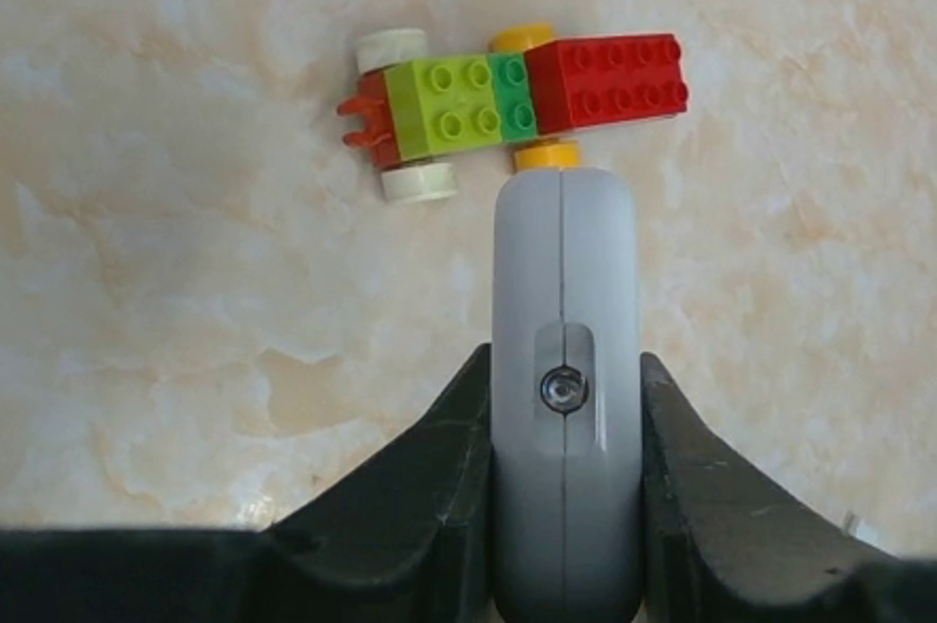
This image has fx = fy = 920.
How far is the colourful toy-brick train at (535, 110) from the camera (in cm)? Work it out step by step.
Actual size ≈ 12.6 cm
Edges: (357, 116), (685, 106)
Size in the image = √((685 − 357)² + (116 − 106)²) = 328 px
Depth = focal length × actual size ÷ size in the image = 920 × 12.6 ÷ 328 = 35.3 cm
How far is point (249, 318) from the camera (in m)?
0.31
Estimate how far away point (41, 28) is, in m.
0.27
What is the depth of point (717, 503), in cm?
8.7
